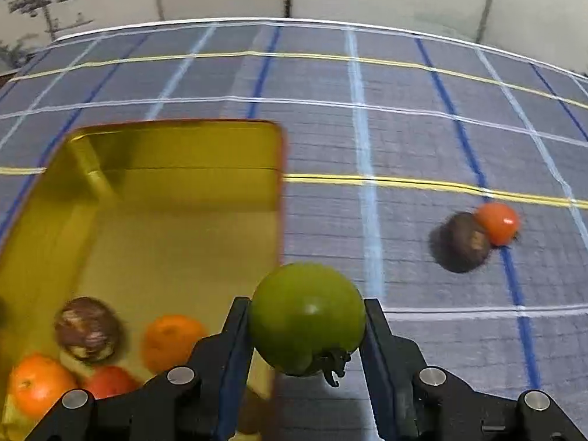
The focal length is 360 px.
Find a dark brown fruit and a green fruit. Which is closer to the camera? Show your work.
Dark brown fruit: at (87, 328), depth ≈ 16.7 cm
Green fruit: at (307, 310), depth ≈ 9.6 cm
Comparison: 9.6 < 16.7
Closer: green fruit
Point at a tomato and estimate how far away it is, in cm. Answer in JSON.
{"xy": [110, 381], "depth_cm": 14.7}
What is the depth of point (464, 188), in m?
0.278
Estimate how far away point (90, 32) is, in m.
0.507
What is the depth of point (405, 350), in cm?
8.6
